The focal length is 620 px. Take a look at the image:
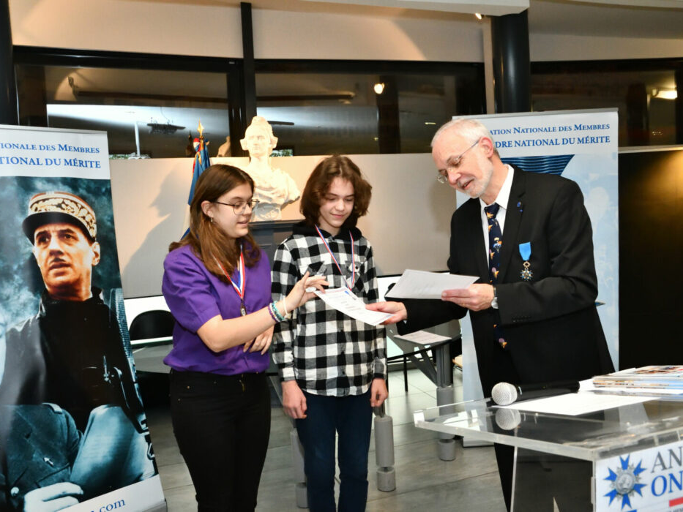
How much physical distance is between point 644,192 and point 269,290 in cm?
451

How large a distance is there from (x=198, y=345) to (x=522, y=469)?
3.70ft

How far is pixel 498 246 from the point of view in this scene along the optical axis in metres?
2.15

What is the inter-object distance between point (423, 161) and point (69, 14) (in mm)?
3391

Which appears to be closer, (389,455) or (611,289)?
(389,455)

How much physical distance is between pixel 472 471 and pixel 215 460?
7.18ft

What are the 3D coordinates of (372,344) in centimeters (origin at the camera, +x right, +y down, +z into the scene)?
(12, 34, 241)

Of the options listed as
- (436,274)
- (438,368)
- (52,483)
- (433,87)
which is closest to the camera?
(436,274)

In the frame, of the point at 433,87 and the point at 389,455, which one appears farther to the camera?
the point at 433,87

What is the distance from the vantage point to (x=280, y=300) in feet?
6.87

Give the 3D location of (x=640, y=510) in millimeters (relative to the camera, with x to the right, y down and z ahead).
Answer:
(625, 532, 1290)

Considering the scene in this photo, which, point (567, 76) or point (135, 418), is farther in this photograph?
point (567, 76)

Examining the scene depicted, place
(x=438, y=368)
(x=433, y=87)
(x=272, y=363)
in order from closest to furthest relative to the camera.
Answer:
(x=272, y=363) → (x=438, y=368) → (x=433, y=87)

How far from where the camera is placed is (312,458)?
234cm

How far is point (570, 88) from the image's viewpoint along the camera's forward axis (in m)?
6.43

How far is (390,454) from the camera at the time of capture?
3.52m

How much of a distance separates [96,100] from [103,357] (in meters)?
3.12

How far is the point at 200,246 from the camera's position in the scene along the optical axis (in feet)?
6.92

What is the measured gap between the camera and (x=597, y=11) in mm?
5531

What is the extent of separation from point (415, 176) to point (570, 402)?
4.77m

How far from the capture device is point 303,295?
2.07 metres

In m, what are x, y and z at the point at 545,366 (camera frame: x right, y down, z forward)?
(0.67, 0.36, 2.02)

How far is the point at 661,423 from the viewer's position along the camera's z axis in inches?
52.9
